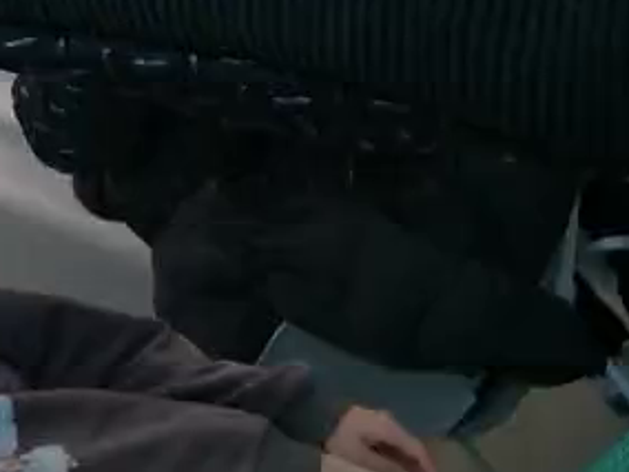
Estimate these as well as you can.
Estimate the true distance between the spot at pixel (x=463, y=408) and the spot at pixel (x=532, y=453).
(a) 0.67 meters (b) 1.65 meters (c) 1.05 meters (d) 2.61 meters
a
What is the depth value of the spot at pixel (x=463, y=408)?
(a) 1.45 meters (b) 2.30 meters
a
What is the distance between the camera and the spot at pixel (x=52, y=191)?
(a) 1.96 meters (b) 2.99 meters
b
